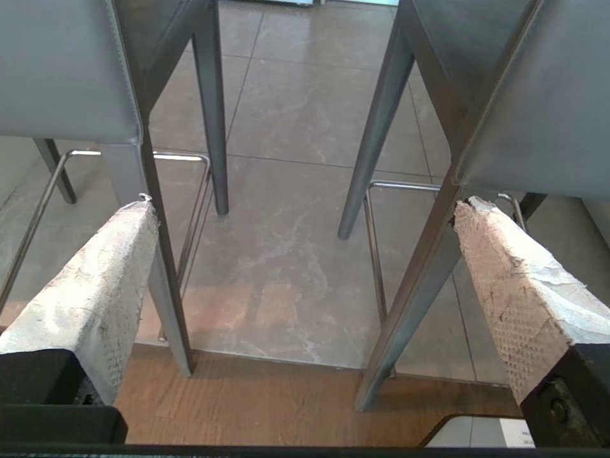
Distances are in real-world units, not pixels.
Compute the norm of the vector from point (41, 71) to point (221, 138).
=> 53.8cm
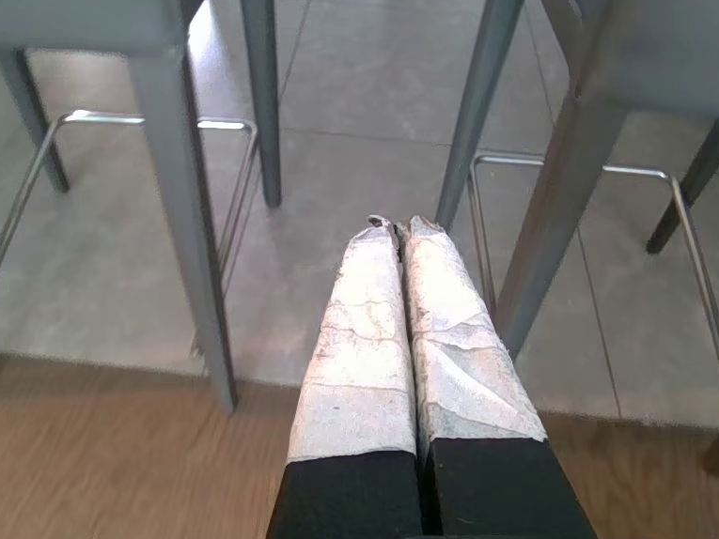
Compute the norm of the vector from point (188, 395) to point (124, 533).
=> 19.3cm
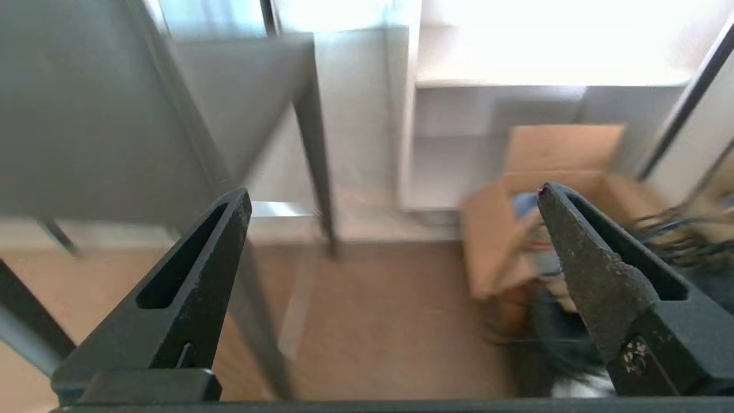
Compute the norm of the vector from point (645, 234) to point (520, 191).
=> 37.4cm
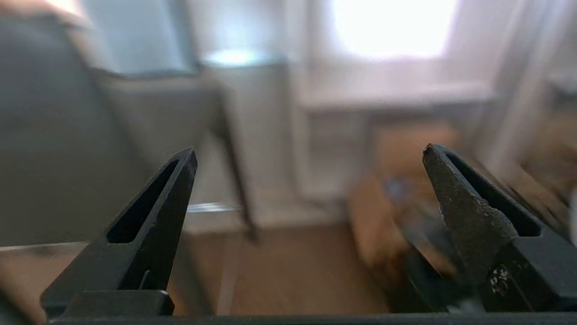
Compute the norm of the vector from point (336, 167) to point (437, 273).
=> 56.6cm
